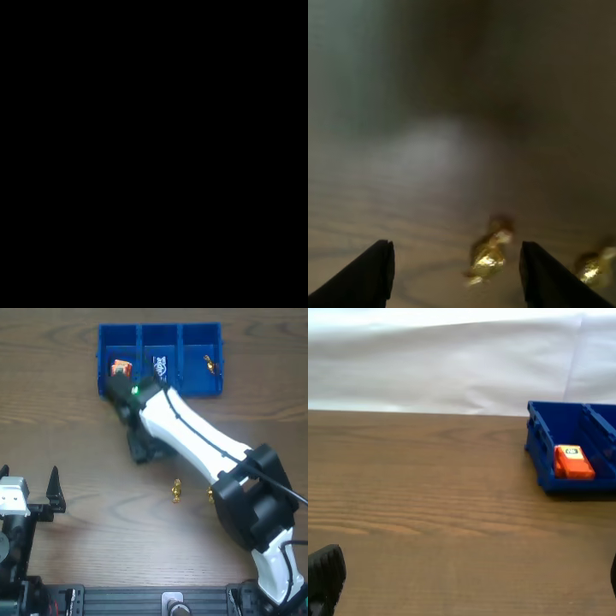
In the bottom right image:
Q1. The tray at x=615, y=483 within 800 mm of the fingers' ends?
1) No 2) Yes
A1. 2) Yes

